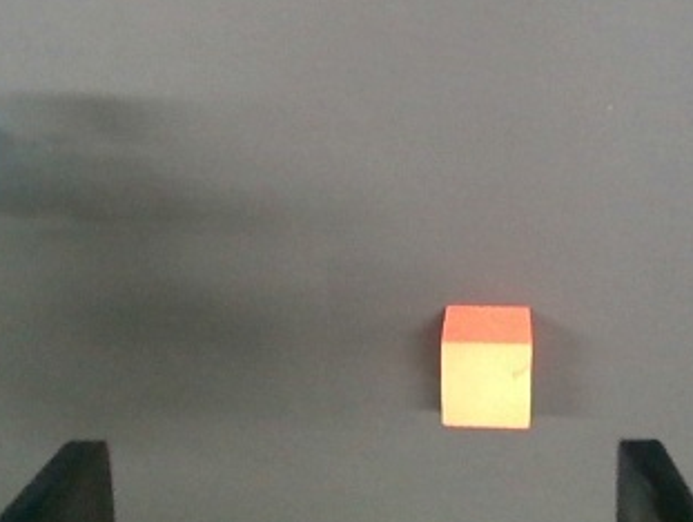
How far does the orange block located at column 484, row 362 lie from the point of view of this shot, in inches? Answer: 22.8
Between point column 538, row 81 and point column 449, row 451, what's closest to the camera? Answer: point column 538, row 81
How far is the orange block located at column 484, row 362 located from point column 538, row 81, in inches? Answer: 7.6
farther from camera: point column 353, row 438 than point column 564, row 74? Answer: yes
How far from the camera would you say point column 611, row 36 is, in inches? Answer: 21.6
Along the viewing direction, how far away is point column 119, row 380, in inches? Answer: 27.6
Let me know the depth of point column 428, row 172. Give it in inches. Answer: 23.7
